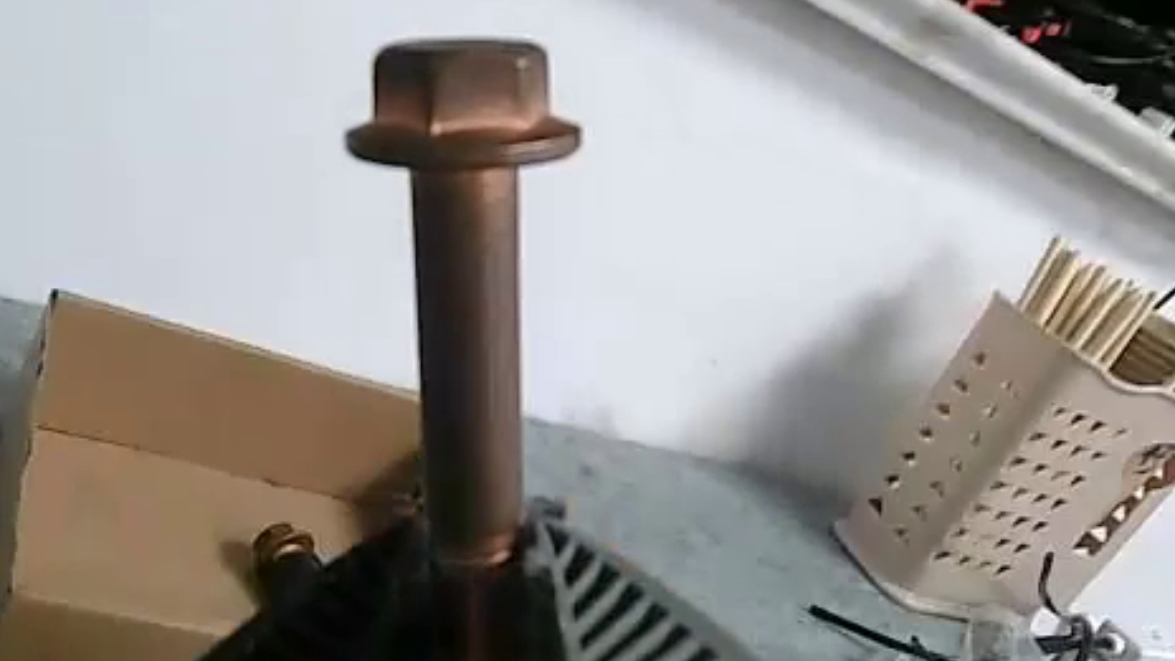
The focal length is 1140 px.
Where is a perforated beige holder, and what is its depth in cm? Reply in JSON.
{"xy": [1034, 454], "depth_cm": 57.6}
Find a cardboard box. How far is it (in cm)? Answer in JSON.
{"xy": [163, 441], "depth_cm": 39.6}
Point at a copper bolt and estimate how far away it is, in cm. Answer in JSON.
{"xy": [459, 107], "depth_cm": 9.8}
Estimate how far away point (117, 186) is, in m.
0.447
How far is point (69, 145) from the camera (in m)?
0.433
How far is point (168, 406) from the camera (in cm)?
39.0
